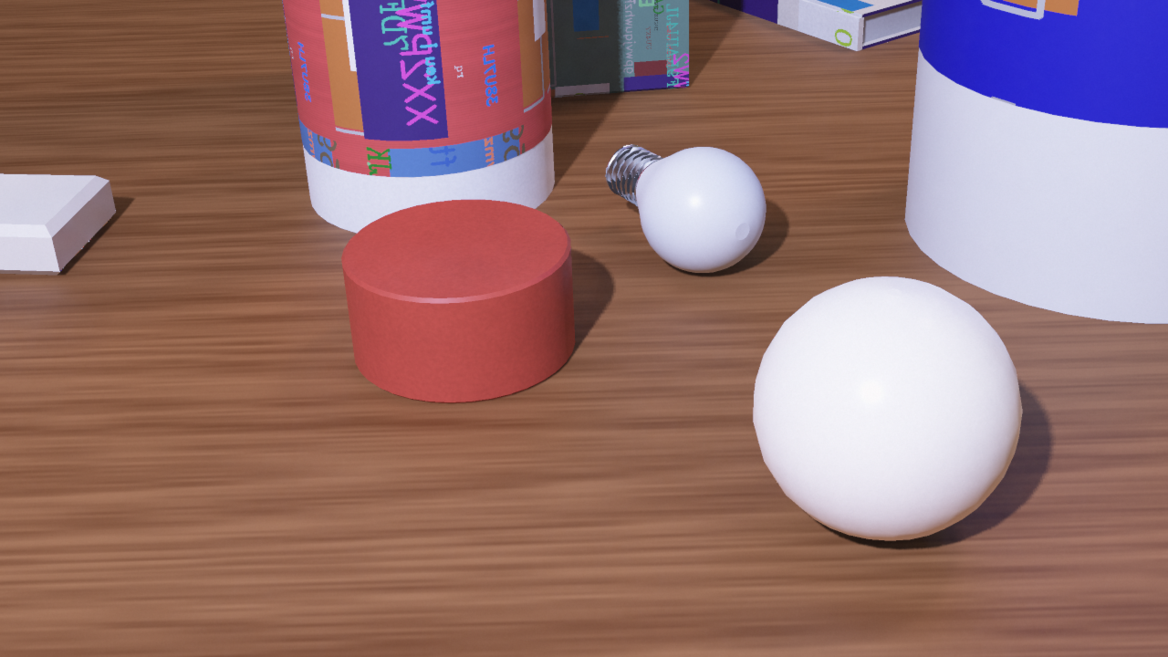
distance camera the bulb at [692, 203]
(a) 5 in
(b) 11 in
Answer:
b
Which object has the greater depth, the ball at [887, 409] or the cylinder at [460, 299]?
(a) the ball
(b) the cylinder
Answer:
b
